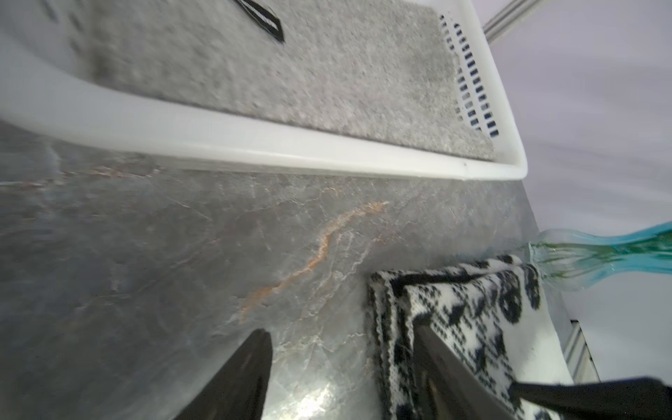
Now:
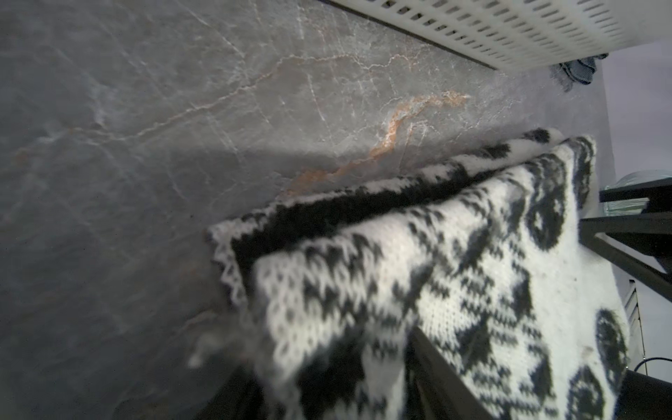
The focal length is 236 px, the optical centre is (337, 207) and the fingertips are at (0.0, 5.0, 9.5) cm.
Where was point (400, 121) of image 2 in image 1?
[330, 235]
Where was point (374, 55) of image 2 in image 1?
[308, 193]
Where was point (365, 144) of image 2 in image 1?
[302, 259]
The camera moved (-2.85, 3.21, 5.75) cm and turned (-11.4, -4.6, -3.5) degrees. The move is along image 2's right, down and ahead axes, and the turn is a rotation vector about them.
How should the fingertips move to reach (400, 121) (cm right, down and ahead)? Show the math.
Same point in image 1: (330, 235)
Lens distortion: small, but non-square pixels can throw off triangulation
Estimated depth: about 14.6 cm
Right of the camera: about 3.9 cm
Down from the camera: about -5.0 cm
Offset = (right, down, depth) - fingertips = (3.9, -5.0, 14.6) - (0.0, 5.0, 9.5) = (3.9, -10.0, 5.1) cm
Between the fingers? no
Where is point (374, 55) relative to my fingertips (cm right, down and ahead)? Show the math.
Same point in image 1: (308, 193)
Lens distortion: small, but non-square pixels can throw off triangulation
Estimated depth: about 13.8 cm
Right of the camera: about 2.2 cm
Down from the camera: about -8.3 cm
Offset = (right, down, depth) - fingertips = (2.2, -8.3, 13.8) - (0.0, 5.0, 9.5) = (2.2, -13.3, 4.3) cm
Between the fingers? no
